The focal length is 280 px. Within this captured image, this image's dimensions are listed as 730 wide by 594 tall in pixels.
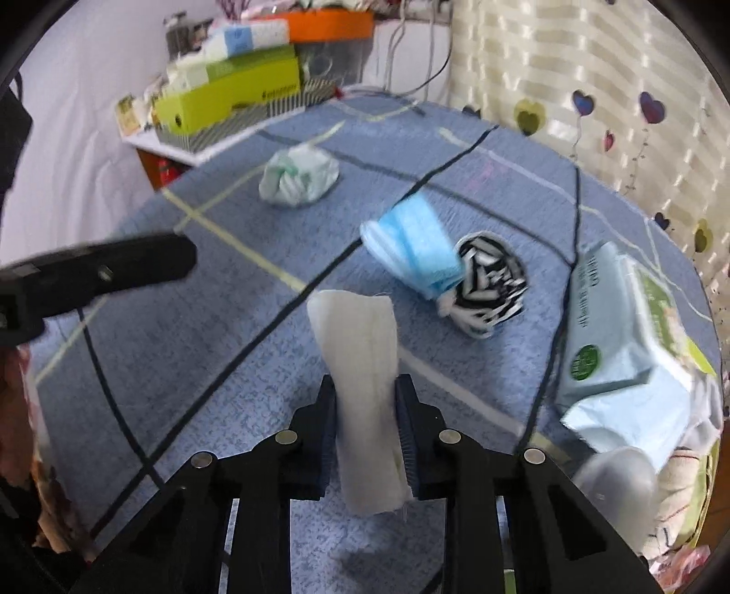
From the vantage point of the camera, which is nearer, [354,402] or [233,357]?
[354,402]

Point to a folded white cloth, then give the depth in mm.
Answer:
(360, 347), 118 mm

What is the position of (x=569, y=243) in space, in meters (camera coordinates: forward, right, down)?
(0.220, 0.205, -0.067)

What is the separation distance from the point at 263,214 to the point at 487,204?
0.685ft

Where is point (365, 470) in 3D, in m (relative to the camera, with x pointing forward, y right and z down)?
(0.102, 0.000, 0.066)

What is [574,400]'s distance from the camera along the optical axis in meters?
0.120

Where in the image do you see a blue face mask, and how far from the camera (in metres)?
(418,249), 0.168 metres

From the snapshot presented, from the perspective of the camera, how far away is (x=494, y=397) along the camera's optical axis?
145mm

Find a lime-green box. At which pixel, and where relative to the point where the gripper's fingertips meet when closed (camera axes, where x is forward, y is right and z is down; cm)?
[227,98], offset (21.6, -24.1, -41.0)

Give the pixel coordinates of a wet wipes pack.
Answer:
(625, 338)

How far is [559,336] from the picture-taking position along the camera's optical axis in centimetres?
16.5

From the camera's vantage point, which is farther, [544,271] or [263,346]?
[544,271]

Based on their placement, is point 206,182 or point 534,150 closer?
point 206,182

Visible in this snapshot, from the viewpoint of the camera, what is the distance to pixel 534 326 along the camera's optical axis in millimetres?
169

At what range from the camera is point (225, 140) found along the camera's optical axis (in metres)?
0.347

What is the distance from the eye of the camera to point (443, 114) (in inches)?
15.47

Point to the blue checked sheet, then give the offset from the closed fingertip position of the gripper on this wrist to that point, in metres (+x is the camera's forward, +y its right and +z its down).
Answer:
(191,374), offset (0.020, -0.109, 0.004)

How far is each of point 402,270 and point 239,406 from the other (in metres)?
0.129

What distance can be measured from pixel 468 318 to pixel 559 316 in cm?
8.6

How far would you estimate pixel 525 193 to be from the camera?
26.3 centimetres

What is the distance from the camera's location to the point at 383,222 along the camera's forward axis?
0.196 meters

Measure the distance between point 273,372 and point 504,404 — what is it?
5.32 inches
